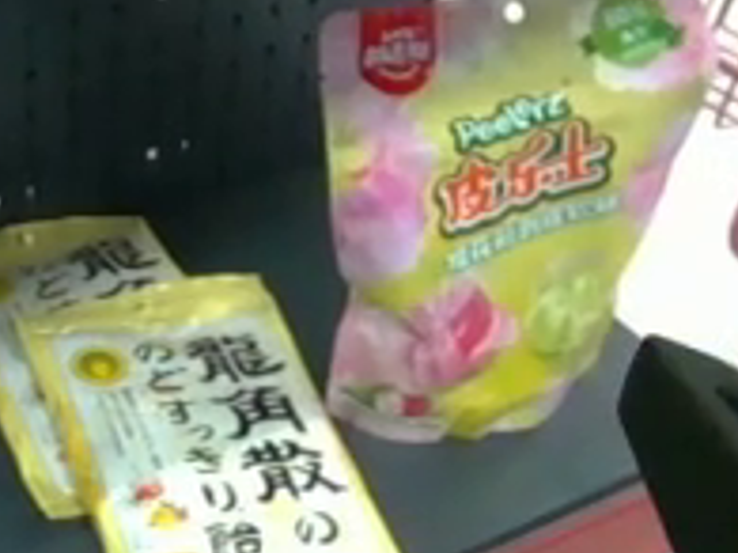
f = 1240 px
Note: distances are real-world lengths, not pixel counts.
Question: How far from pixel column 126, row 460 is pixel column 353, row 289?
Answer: 12.8 centimetres

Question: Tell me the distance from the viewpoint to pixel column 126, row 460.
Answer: 53.3 centimetres

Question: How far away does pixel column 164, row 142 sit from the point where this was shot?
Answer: 70.0 centimetres

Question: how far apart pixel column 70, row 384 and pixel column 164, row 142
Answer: 18.8 centimetres

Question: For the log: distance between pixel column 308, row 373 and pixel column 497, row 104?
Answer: 16.5 centimetres

